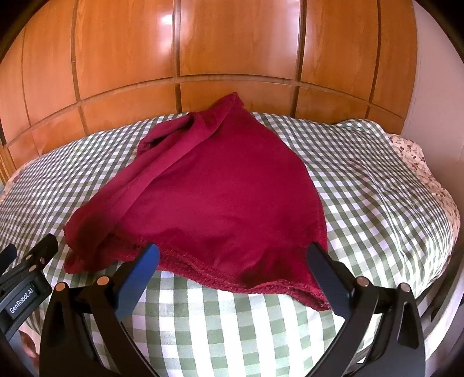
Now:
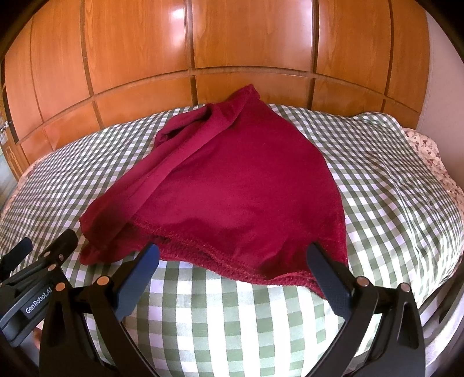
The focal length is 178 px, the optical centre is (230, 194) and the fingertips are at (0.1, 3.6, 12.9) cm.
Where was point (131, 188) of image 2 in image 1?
[113, 197]
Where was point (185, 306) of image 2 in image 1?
[167, 314]
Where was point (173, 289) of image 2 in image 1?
[156, 299]
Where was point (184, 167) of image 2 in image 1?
[165, 176]
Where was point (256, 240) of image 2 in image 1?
[237, 250]
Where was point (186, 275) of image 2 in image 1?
[168, 284]
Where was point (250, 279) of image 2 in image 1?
[231, 288]
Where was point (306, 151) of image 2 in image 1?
[288, 159]
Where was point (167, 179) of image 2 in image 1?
[148, 188]
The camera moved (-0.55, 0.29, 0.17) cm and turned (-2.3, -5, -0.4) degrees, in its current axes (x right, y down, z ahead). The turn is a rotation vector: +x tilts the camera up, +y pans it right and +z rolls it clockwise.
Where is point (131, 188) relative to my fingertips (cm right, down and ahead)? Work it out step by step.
Same point in image 1: (113, 197)
Lens distortion: too large to triangulate
Depth ≈ 18.7 cm
Right of the camera ≈ -11.7 cm
Down from the camera ≈ -0.7 cm
Offset = (right, down, depth) − fingertips = (-11.7, -0.7, 18.7) − (0.1, 3.6, 12.9) = (-11.8, -4.3, 5.8) cm
Would closing now pinch that exact spot? no
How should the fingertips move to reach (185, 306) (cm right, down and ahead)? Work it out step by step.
Same point in image 1: (167, 314)
Lens distortion: too large to triangulate
Depth ≈ 14.6 cm
Right of the camera ≈ -4.5 cm
Down from the camera ≈ 11.0 cm
Offset = (right, down, depth) − fingertips = (-4.5, 11.0, 14.6) − (0.1, 3.6, 12.9) = (-4.6, 7.4, 1.7) cm
Would closing now pinch that exact spot? no
